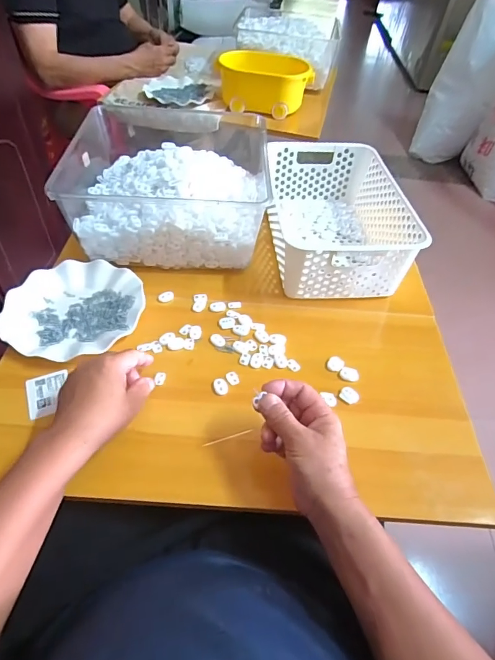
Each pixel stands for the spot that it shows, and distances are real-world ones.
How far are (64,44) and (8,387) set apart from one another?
110.5 centimetres

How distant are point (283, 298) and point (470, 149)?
174.4 centimetres

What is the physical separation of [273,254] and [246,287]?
0.314 ft

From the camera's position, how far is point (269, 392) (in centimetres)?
41.9

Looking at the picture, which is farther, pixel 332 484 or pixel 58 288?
pixel 58 288

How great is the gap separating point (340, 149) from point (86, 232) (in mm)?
472

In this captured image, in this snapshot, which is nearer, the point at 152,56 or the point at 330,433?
the point at 330,433

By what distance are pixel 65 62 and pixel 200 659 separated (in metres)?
1.341

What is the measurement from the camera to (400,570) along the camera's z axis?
33.3 centimetres

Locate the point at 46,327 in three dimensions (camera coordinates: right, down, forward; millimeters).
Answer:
(-276, -4, 559)

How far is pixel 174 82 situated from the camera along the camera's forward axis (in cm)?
113.5

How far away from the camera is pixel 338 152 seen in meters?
0.746

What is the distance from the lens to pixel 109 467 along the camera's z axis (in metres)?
0.452

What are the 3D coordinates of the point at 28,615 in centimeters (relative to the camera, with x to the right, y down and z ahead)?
(-20.8, 27.0, 38.5)

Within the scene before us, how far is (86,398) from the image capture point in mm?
404

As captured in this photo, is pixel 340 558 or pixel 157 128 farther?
pixel 157 128

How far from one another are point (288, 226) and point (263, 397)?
421 mm

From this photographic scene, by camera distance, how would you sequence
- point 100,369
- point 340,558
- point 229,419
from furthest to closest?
point 229,419 → point 100,369 → point 340,558

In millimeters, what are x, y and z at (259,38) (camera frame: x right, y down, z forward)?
(34, -818, 1141)

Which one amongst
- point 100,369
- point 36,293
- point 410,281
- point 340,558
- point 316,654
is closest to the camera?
point 316,654

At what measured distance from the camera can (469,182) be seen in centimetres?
194.5

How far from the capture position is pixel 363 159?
0.748 m

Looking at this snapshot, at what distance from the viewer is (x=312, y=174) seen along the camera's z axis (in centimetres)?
76.9
